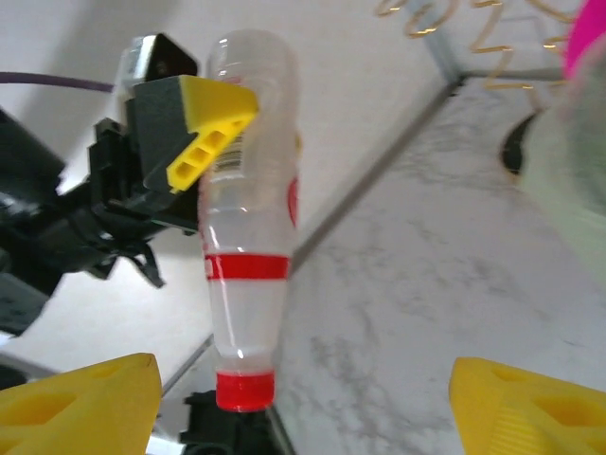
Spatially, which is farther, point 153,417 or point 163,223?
point 163,223

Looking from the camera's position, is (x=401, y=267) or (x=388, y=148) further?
(x=388, y=148)

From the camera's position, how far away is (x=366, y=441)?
0.469 m

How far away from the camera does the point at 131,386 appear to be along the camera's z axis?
80 mm

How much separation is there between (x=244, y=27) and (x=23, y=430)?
673 millimetres

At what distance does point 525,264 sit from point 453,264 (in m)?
0.094

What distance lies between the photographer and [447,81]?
2.712ft

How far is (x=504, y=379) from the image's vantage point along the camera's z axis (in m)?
0.076

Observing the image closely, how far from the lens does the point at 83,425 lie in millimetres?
64

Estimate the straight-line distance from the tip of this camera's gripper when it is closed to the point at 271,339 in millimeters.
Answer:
103

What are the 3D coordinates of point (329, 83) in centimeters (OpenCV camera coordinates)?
(5.1, -28.4, 72.0)

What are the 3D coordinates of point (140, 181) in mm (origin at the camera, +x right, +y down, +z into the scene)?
(-87, -26, 200)

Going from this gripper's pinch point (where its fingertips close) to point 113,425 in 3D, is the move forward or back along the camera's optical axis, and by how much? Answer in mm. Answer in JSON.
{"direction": "back", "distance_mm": 20}

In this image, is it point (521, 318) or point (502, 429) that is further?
point (521, 318)

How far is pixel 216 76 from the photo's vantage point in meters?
0.222

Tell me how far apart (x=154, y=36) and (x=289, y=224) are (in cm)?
15.3

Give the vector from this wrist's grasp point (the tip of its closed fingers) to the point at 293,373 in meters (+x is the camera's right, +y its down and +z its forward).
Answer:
(-0.017, 0.199, 0.521)

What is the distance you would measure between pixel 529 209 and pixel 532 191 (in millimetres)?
351

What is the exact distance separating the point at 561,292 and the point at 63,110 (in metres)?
0.698

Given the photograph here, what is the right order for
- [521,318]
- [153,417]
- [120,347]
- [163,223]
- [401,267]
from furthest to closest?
[120,347] > [401,267] > [521,318] > [163,223] > [153,417]

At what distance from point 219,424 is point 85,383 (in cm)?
46.6

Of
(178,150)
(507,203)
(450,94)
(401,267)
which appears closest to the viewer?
(178,150)

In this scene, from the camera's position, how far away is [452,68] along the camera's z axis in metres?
0.799

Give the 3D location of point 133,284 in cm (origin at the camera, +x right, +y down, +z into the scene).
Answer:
(-32.0, 10.2, 70.0)

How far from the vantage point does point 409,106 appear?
82.1cm

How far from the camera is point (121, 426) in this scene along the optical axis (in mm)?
76

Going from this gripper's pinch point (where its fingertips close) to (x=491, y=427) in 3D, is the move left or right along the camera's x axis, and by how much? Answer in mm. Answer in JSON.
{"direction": "right", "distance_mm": 38}
